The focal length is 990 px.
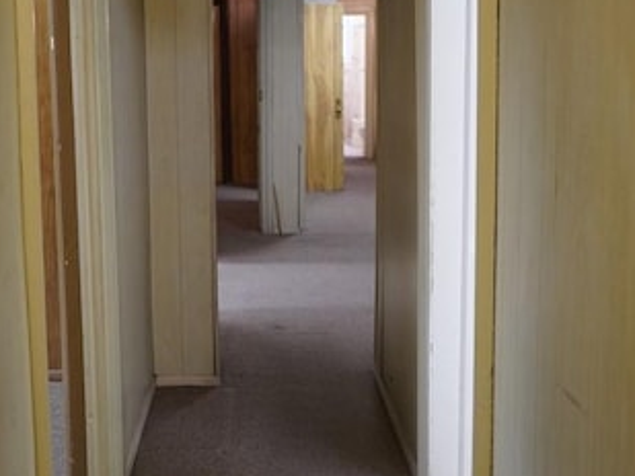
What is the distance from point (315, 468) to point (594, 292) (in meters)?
2.10

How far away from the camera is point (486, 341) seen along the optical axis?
2066 mm

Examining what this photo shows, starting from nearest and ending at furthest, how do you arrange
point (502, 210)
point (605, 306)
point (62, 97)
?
1. point (605, 306)
2. point (502, 210)
3. point (62, 97)

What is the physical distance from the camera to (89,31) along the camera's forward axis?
8.79ft

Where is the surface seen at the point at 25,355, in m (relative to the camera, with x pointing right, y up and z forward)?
(-0.56, -0.23, 1.89)

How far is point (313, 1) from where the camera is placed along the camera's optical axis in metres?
9.99

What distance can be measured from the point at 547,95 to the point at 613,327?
0.44 metres

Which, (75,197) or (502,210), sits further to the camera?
(75,197)

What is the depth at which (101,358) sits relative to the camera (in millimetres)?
2881

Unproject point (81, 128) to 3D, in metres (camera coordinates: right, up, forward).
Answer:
(-0.66, 0.31, 2.74)

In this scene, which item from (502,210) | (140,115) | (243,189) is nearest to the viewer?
(502,210)

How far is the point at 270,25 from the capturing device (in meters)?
7.48

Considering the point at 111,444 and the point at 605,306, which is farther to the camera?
the point at 111,444

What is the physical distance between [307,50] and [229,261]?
3.80 metres

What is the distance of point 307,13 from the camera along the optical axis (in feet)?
32.2

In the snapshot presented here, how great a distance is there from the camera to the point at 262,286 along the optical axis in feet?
19.7

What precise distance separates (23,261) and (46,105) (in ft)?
6.80

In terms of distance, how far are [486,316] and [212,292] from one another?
2.25 m

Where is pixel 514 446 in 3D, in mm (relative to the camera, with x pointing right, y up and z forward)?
(378, -400, 1946)

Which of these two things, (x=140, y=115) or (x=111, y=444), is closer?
(x=111, y=444)

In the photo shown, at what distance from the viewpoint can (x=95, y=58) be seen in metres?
2.73

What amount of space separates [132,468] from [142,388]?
457mm

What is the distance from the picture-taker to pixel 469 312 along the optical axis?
2949 mm
